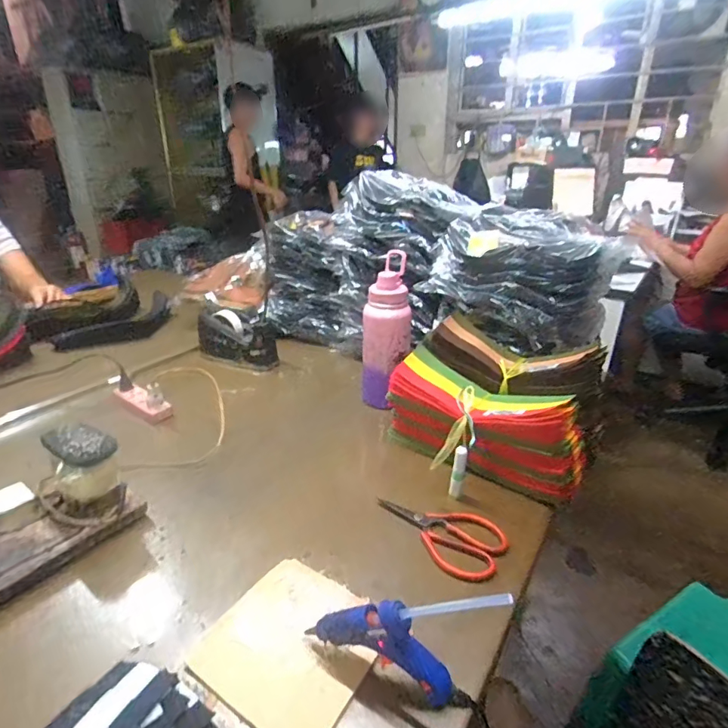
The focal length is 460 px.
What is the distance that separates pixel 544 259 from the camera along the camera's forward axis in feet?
2.469

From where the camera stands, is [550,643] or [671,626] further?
[550,643]

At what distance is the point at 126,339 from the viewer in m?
1.269

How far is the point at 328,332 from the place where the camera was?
1169 mm

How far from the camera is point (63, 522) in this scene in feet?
1.909

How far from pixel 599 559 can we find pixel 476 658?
1.176 metres

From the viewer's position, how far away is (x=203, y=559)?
564mm

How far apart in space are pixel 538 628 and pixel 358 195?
1.221m

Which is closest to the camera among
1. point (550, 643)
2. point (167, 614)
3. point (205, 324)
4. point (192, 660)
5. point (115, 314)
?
point (192, 660)

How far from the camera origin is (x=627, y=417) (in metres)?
2.100

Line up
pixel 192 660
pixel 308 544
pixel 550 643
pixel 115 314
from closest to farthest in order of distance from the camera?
pixel 192 660
pixel 308 544
pixel 550 643
pixel 115 314

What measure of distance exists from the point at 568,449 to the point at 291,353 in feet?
2.454

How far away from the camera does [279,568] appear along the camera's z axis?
550 mm

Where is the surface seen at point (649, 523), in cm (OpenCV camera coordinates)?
(95.6, 53.6, 153.8)

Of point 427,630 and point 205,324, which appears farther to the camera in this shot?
point 205,324

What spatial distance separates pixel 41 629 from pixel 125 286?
3.662 feet

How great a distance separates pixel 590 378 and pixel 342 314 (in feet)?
1.864

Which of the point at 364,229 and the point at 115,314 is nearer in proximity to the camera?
the point at 364,229

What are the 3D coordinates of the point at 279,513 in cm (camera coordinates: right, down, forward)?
(-12.1, 21.4, 65.5)

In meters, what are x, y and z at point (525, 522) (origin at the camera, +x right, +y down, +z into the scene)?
(0.229, 0.225, 0.652)

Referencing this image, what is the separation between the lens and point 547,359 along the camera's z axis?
2.420ft

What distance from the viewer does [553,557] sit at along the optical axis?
1.436 metres

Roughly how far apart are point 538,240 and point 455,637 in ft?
1.996
